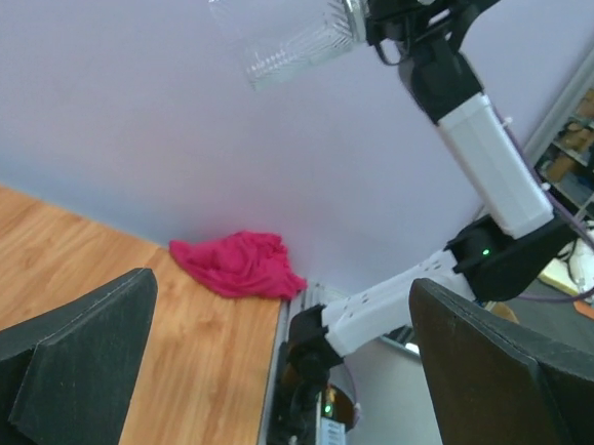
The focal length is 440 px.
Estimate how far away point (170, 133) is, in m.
0.835
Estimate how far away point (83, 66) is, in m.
0.791
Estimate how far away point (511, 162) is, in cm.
44.7
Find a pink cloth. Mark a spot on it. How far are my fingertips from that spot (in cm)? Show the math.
Where the fingertips would meet: pixel (279, 279), depth: about 14.9 cm
Pink cloth: pixel (239, 265), depth: about 83.7 cm
Forward = object depth - fingertip depth = 83.7 - 14.9 = 68.8 cm
Right of the fingertips: about -7.9 cm
Down from the fingertips: about 5.9 cm
Total distance = sqrt(forward^2 + right^2 + down^2) = sqrt(68.8^2 + (-7.9)^2 + 5.9^2) = 69.5 cm
